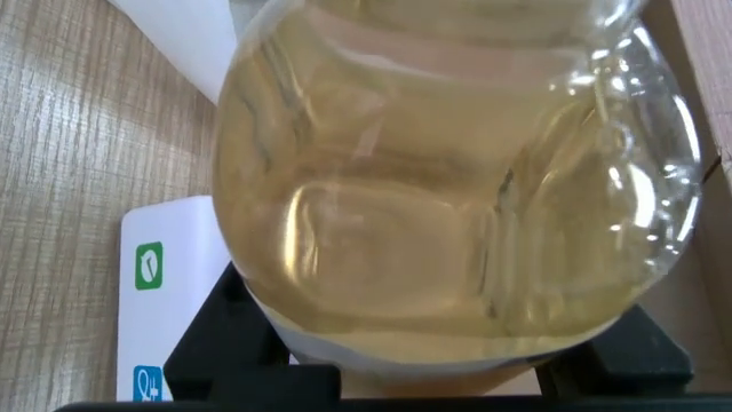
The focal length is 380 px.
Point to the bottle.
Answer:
[459, 206]

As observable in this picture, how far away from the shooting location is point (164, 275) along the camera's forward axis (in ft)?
0.430

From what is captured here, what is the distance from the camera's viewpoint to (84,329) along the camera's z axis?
13.5 cm

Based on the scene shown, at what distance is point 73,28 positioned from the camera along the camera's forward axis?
149 millimetres

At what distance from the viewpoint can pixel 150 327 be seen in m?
0.130

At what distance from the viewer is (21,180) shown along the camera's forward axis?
127 mm

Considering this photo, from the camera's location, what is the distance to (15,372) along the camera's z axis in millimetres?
118

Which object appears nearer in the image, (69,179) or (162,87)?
(69,179)

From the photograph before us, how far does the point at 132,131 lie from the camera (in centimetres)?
16.2

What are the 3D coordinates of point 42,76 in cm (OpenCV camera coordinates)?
(-12.2, -4.8, 13.8)

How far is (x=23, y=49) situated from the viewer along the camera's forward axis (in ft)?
0.441

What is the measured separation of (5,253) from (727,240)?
1.139 feet

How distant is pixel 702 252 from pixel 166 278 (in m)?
0.307

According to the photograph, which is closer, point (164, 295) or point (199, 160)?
point (164, 295)

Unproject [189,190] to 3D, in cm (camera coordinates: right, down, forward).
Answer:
(-8.6, -0.7, 18.0)

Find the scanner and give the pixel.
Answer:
(172, 299)

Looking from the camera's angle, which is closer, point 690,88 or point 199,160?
point 199,160

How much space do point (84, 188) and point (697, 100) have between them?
13.31 inches

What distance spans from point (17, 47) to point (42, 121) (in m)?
0.028
